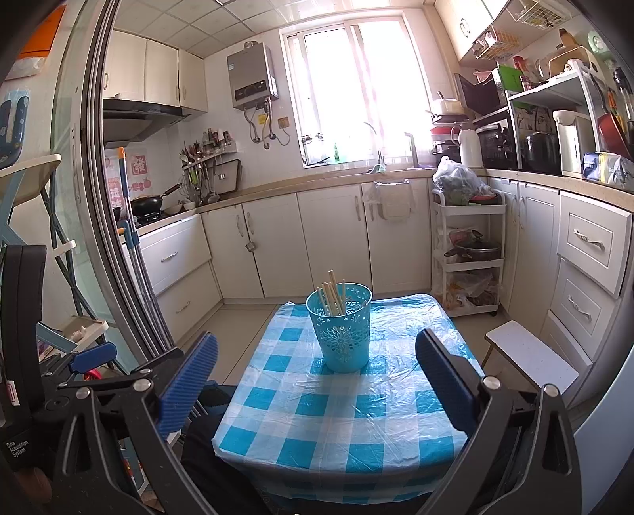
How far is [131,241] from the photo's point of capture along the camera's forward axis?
54.8 centimetres

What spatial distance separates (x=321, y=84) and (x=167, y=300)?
6.286 ft

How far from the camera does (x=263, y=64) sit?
1366 millimetres

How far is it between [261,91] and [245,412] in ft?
6.37

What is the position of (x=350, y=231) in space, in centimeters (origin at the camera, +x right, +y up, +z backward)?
(18.8, 19.5, -136.5)

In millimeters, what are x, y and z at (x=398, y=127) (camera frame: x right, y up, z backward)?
(612, 1044, -1554)

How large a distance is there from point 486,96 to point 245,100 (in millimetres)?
1757

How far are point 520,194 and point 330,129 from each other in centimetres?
143.7

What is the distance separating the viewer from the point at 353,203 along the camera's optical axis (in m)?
1.30

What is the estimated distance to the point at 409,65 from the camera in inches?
53.05

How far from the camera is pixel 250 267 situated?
160.0 cm

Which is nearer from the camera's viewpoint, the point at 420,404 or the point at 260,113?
the point at 420,404

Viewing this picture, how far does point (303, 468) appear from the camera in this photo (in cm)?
27.7

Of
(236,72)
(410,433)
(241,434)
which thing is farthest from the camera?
(236,72)

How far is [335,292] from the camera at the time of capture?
1.731 feet

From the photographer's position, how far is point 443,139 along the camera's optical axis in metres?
1.23

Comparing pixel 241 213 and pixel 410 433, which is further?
pixel 241 213

